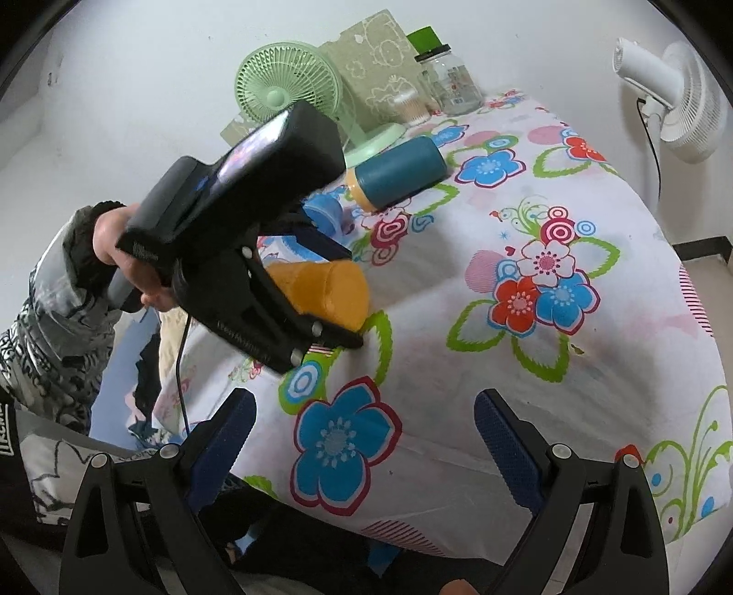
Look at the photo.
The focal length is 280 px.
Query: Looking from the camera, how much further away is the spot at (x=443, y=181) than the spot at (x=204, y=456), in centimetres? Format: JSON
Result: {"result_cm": 21.8}
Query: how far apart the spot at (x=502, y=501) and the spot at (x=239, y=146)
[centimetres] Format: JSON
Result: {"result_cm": 20.8}
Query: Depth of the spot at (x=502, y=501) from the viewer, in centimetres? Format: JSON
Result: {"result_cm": 9.4}
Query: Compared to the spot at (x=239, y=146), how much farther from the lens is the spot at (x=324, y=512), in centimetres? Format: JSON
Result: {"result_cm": 2.5}
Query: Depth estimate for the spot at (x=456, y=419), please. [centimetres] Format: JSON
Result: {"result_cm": 13.3}
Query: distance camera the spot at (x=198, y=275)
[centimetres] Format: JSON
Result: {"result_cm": 12.1}
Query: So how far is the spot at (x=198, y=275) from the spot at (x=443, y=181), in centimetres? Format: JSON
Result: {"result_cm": 26.9}
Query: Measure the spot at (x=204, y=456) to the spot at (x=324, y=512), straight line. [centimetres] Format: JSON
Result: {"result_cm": 10.7}
